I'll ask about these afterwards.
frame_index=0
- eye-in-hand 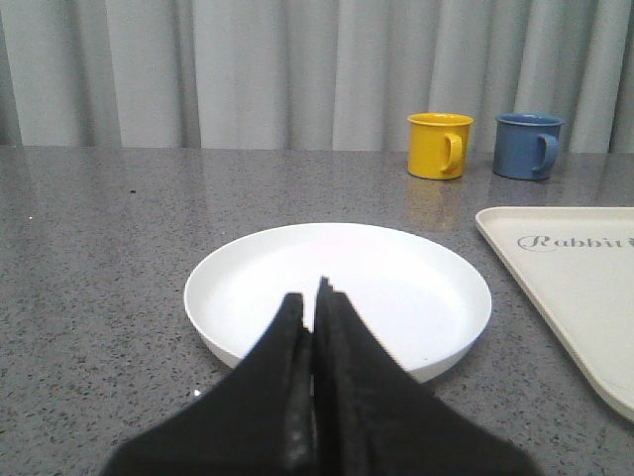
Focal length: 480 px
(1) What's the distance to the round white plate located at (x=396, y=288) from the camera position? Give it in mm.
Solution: roughly 332 millimeters
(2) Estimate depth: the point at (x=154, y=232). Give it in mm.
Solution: roughly 428 millimeters
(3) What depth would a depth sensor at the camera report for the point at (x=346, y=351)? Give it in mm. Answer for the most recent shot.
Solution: roughly 87 millimeters
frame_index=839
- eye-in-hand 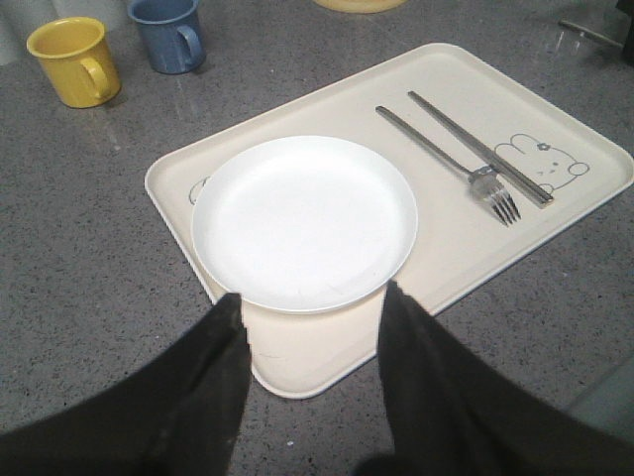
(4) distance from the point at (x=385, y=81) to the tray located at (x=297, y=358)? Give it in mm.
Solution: roughly 330 millimeters
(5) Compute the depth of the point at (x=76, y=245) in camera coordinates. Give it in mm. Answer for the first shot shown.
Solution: roughly 402 millimeters
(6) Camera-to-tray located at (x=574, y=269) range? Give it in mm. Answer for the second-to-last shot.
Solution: roughly 352 millimeters
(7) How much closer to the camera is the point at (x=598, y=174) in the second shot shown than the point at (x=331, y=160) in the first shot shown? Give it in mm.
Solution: 238 millimeters
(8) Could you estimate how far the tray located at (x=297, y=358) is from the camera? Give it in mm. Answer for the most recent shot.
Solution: roughly 336 millimeters
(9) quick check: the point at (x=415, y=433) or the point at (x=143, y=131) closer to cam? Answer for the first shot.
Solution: the point at (x=415, y=433)
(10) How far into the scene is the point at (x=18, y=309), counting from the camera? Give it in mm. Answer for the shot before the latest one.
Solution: roughly 308 millimeters
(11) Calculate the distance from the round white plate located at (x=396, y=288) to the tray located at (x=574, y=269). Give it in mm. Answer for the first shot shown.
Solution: roughly 133 millimeters
